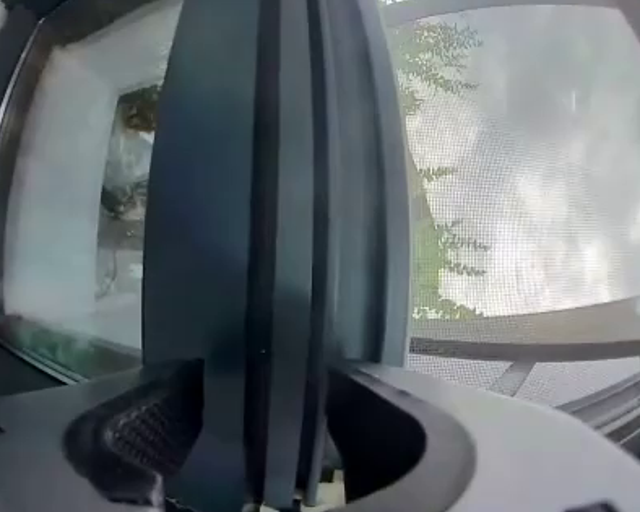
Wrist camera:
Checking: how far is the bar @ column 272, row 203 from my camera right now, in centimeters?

I'd say 10.0 cm.

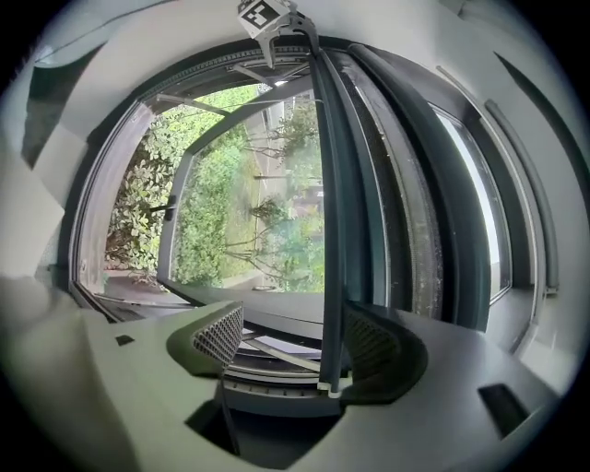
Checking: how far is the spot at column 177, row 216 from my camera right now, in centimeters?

I'd say 52.8 cm.

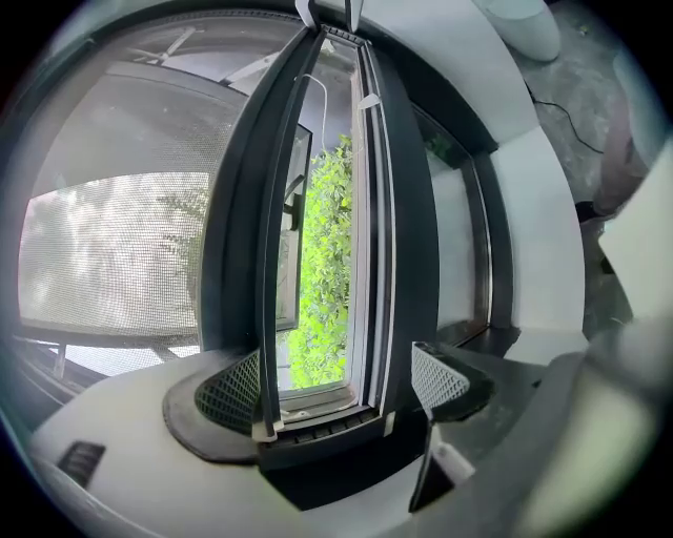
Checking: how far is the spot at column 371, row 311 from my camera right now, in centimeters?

I'd say 13.4 cm.

